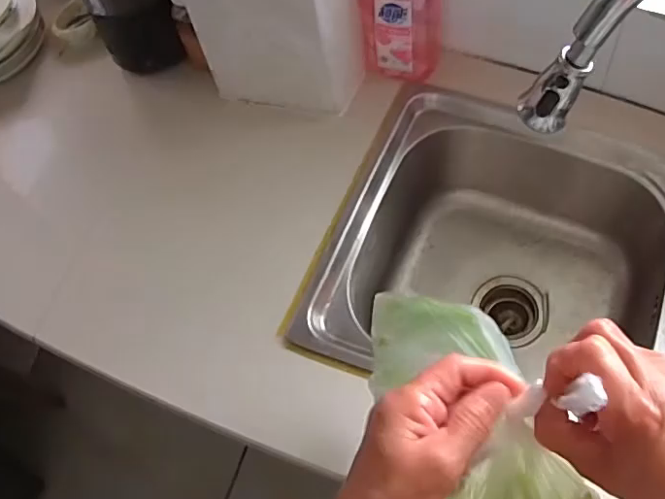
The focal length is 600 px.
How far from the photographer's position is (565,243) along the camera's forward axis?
2.883 ft

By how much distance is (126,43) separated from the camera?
843 mm

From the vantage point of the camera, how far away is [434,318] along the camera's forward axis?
0.448 metres

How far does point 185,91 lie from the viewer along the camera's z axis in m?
0.878

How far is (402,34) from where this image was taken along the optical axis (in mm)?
738

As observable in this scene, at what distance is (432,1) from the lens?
70.2cm

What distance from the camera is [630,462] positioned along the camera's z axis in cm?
26.5

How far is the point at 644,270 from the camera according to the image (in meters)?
0.760

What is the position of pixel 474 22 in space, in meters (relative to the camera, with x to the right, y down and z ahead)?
(0.193, -0.329, 0.798)

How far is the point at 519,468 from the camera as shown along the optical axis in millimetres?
307

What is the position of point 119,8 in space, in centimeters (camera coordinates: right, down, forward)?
(-32.2, -35.6, 79.6)
